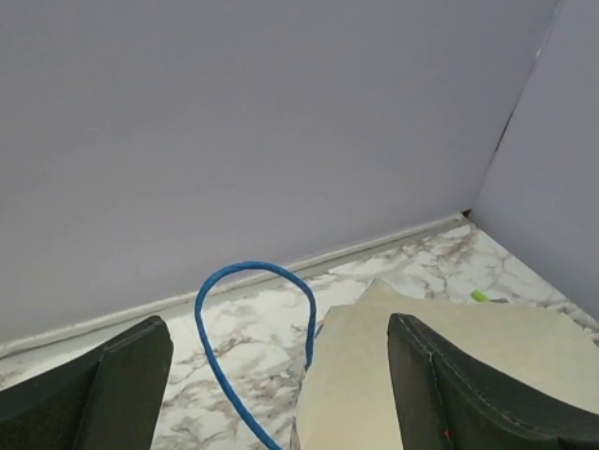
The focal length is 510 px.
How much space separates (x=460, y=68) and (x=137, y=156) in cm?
48.9

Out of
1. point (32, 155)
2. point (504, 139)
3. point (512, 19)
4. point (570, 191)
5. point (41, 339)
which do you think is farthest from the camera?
point (504, 139)

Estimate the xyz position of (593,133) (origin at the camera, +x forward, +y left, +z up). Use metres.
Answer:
(0.793, -0.459, 0.142)

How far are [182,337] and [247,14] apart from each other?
1.287 feet

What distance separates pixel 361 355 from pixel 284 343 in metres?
0.259

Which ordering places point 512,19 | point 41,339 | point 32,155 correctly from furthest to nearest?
point 512,19
point 41,339
point 32,155

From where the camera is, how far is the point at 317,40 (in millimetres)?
598

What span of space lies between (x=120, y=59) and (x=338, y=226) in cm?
43.4

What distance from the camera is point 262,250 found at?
2.477 feet

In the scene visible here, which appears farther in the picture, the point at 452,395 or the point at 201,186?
the point at 201,186

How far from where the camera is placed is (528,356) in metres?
0.381

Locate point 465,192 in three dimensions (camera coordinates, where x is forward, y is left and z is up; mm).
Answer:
(975, -319, 61)

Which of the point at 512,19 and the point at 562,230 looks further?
the point at 562,230

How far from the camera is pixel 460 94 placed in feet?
2.612

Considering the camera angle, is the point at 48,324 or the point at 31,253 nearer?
the point at 31,253

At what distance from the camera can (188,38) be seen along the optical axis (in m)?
0.514

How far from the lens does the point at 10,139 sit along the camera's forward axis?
1.558 feet

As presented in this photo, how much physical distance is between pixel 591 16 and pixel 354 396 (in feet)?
2.201

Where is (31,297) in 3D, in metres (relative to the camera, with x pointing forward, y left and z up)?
(0.582, 0.313, -0.084)

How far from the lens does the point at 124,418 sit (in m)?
0.106

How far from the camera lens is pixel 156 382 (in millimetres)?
130

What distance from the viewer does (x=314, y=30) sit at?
58.8 centimetres

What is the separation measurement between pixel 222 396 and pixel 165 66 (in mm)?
370
